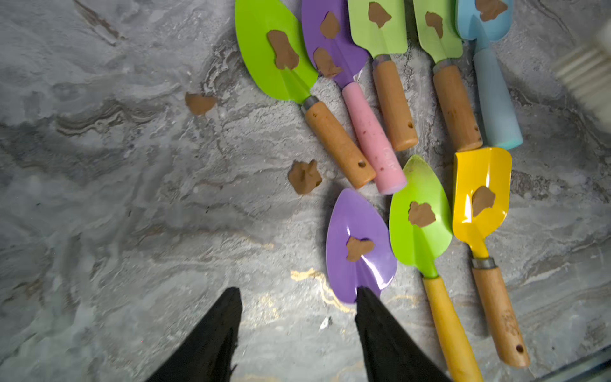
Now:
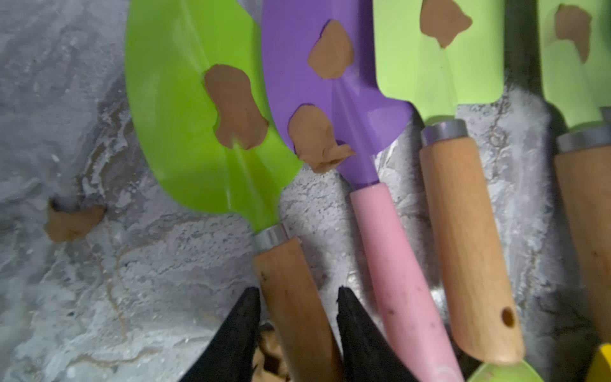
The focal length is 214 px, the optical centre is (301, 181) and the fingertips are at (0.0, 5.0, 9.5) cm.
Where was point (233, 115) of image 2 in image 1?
[282, 54]
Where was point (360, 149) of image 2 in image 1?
[345, 69]
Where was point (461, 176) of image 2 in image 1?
[389, 76]
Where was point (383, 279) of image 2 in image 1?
[360, 119]
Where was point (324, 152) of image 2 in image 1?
[329, 69]
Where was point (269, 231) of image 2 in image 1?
[312, 97]
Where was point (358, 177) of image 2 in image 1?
[345, 81]
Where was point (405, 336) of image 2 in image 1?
[370, 138]
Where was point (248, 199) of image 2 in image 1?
[296, 89]
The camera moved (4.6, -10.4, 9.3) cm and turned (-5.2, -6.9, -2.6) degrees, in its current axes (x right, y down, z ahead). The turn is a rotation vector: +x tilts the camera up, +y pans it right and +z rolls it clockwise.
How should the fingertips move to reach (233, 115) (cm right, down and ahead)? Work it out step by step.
Same point in image 1: (282, 54)
Lens distortion: small, but non-square pixels can throw off triangulation
Depth by eye ≈ 9.9 cm
Right of the camera ≈ -3.1 cm
Down from the camera ≈ -2.8 cm
Offset = (right, down, depth) - fingertips = (-3.1, -2.8, 9.9) - (0.0, 5.0, 9.5) = (-3.1, -7.8, 0.4) cm
If I closed now, would that point be between the fingertips? no
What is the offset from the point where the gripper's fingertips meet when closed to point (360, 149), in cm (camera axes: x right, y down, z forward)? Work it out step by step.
Same point in image 1: (345, 69)
Lens distortion: small, but non-square pixels can throw off triangulation
Depth by eye ≈ 10.0 cm
Right of the camera = (x - centre x) × depth / focal length = (360 - 301) × 10.0 / 214 = 2.8 cm
Down from the camera = (y - centre y) × depth / focal length = (149 - 181) × 10.0 / 214 = -1.5 cm
Offset = (right, down, depth) - fingertips = (2.8, -1.5, 10.0) - (0.0, 5.0, 9.5) = (2.8, -6.5, 0.5) cm
If I closed now, would that point be between the fingertips? no
